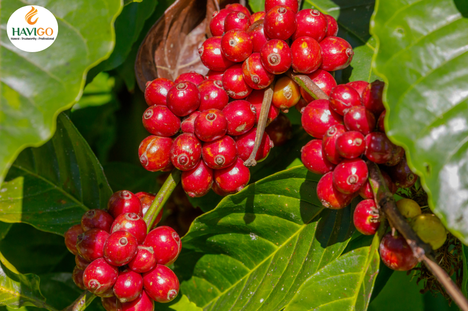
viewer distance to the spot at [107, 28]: 20.2 centimeters
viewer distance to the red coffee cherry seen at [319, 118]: 21.8 centimeters
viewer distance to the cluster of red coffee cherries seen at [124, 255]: 22.1 centimeters
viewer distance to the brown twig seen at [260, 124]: 22.1 centimeters
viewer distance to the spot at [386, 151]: 20.1 centimeters
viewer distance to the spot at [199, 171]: 23.6 centimeters
